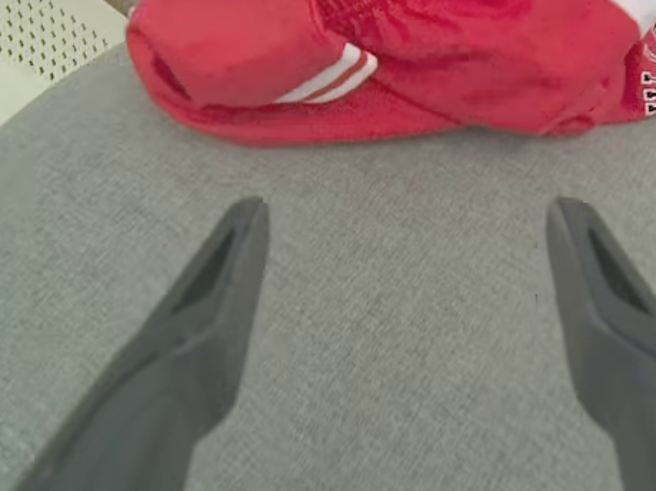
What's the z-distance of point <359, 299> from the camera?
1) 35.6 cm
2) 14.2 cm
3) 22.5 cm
3
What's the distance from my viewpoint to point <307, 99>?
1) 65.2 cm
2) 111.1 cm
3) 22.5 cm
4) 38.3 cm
3
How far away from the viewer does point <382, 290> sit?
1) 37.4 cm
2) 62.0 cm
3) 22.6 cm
3
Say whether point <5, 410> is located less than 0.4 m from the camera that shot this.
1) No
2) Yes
2
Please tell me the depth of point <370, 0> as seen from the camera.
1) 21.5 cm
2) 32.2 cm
1
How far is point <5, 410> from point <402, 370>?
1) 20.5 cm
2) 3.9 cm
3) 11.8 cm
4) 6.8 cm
3
